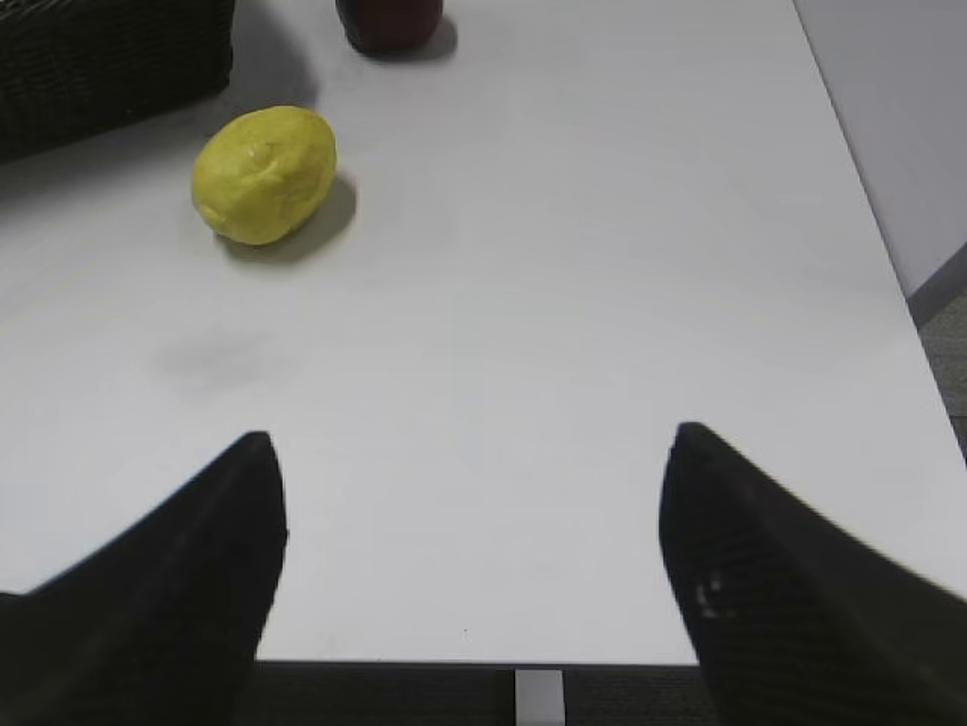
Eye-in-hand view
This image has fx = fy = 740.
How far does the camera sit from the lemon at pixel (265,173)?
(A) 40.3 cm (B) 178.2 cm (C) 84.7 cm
A
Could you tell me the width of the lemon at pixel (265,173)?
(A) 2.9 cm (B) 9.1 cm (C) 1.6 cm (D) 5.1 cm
B
